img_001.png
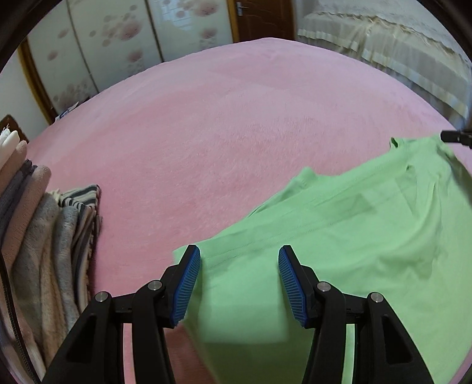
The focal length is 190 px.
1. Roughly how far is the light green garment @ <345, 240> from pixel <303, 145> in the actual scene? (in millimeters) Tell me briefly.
About 121 mm, straight-line.
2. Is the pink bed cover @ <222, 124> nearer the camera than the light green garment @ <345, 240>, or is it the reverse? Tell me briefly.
The light green garment is the nearer one.
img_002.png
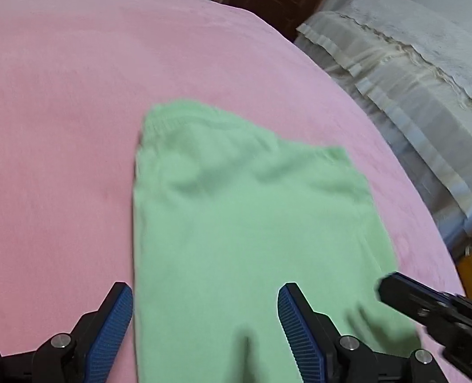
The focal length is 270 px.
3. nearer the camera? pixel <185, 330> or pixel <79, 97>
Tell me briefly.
Pixel <185, 330> is nearer.
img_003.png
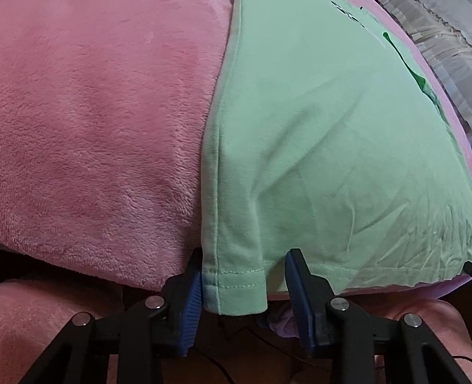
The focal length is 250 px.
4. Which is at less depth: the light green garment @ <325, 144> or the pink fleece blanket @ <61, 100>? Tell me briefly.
Pretty sure it's the pink fleece blanket.
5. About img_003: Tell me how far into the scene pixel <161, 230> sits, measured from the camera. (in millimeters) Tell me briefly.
It's roughly 95 mm from the lens.
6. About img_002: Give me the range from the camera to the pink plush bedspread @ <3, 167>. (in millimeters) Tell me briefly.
Depth: 143 mm.
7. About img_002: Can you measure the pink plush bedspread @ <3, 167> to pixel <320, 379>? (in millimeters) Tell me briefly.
They're about 220 mm apart.
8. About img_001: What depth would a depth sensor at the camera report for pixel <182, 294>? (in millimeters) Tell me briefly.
Approximately 79 mm.
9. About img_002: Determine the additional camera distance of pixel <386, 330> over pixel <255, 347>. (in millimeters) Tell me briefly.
42 mm behind.
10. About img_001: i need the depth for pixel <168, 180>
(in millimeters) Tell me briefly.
The camera is 208 mm from pixel <168, 180>.
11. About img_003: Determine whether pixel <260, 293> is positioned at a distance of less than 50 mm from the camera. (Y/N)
N.
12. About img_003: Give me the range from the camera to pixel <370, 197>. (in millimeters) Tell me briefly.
Depth: 143 mm.
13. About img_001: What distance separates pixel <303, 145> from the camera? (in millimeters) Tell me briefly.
209 mm, roughly.
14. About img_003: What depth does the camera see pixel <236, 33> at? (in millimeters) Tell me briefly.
Somewhere near 135 mm.
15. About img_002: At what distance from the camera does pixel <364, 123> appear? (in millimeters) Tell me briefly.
Maybe 554 mm.
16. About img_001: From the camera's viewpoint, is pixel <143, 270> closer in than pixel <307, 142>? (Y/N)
Y.
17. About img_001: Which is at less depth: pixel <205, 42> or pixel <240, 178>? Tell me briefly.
Pixel <240, 178> is in front.
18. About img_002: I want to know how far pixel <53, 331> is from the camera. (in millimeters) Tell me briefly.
It's about 101 mm away.
